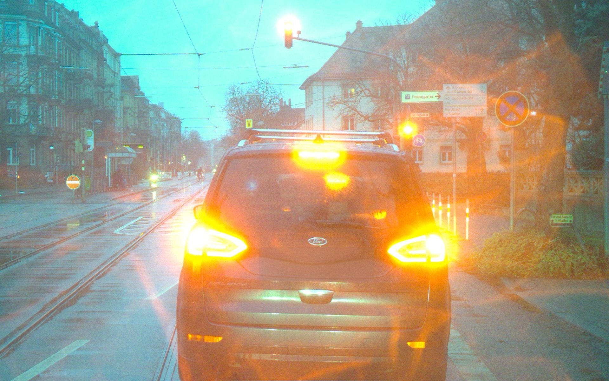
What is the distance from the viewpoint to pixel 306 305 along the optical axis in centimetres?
667

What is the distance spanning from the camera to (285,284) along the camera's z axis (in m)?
6.66

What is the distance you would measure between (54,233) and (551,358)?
40846mm

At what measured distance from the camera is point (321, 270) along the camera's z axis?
6.65m

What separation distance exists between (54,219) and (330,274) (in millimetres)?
43046

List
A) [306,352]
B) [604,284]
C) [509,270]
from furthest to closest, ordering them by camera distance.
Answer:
[509,270] > [604,284] > [306,352]

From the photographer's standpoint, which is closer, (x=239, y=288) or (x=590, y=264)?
(x=239, y=288)

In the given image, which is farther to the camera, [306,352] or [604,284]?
[604,284]

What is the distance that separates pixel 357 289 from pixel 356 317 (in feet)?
0.56

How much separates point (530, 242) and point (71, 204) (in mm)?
34719

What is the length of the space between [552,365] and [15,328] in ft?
16.5

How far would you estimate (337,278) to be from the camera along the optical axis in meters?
6.67

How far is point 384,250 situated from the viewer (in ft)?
21.8

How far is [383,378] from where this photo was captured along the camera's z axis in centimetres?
669

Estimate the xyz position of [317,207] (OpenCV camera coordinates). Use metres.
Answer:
(0.09, 0.12, 6.68)

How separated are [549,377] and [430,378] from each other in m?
2.27

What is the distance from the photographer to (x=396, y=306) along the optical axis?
6676mm

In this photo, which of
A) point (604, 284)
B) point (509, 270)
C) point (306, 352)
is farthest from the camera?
point (509, 270)

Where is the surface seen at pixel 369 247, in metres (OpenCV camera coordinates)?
(0.41, 0.37, 6.67)

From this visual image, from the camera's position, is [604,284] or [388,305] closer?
[388,305]

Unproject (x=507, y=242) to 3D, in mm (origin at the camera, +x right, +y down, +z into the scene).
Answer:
(3309, 895, 17503)

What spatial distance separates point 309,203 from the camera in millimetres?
6707

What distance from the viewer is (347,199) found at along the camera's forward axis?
6687 mm
